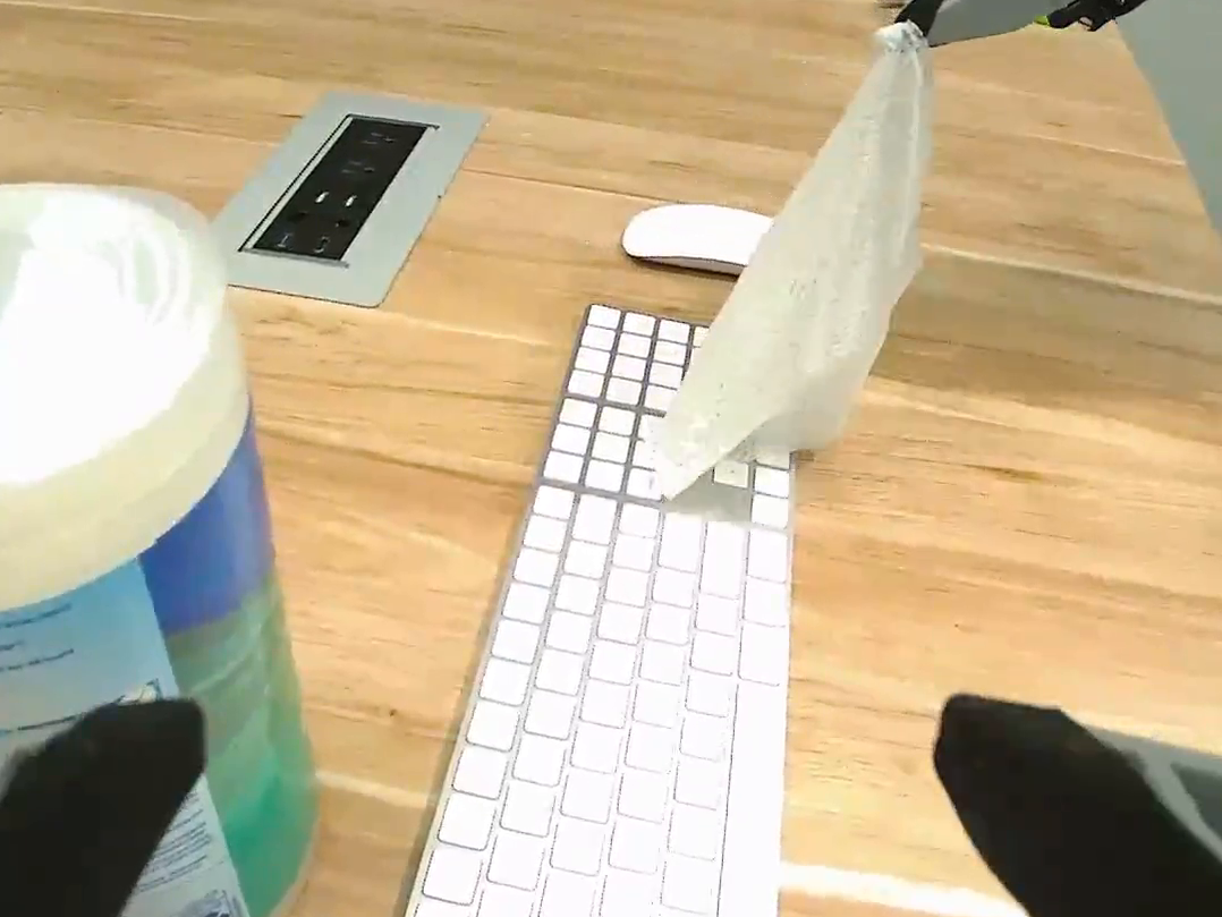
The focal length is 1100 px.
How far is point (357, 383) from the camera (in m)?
0.532
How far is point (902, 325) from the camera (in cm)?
60.6
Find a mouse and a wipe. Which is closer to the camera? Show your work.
Mouse: pixel (705, 239), depth: about 63.2 cm
Wipe: pixel (786, 356), depth: about 44.2 cm
Depths: 44.2 < 63.2
Closer to the camera: wipe
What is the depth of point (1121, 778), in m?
0.085
